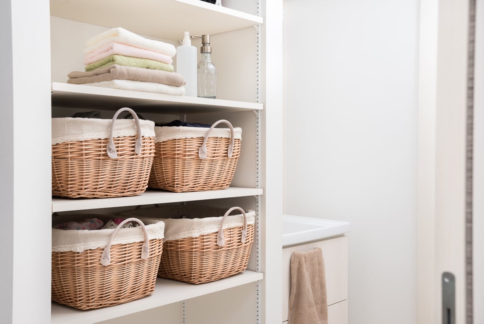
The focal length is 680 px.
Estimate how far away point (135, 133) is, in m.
1.89
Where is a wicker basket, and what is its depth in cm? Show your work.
Pixel: (202, 241)
Edge pixels: (121, 214), (251, 244)
Apparent span = sqrt((251 - 121)**2 + (244 - 214)**2) = 133 px
Real span ~ 41.0 cm
Depth = focal length * real span / apparent span = 680 * 41.0 / 133 = 209.6 cm
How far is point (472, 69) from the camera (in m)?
1.23
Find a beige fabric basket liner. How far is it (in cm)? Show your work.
Pixel: (189, 224)
Edge pixels: (119, 214), (254, 221)
Apparent span = sqrt((254 - 119)**2 + (221 - 214)**2) = 135 px
Real span ~ 42.1 cm
Depth = focal length * real span / apparent span = 680 * 42.1 / 135 = 212.1 cm
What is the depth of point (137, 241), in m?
1.89
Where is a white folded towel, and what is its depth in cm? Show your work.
Pixel: (140, 86)
Edge pixels: (83, 83), (184, 90)
Apparent span = sqrt((184 - 83)**2 + (90 - 83)**2) = 101 px
Real span ~ 28.5 cm
Depth = focal length * real span / apparent span = 680 * 28.5 / 101 = 191.9 cm
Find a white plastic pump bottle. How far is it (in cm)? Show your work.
Pixel: (187, 64)
Edge pixels: (185, 32), (190, 96)
Apparent span = sqrt((190 - 185)**2 + (96 - 32)**2) = 64 px
Real span ~ 20.3 cm
Depth = focal length * real span / apparent span = 680 * 20.3 / 64 = 215.7 cm
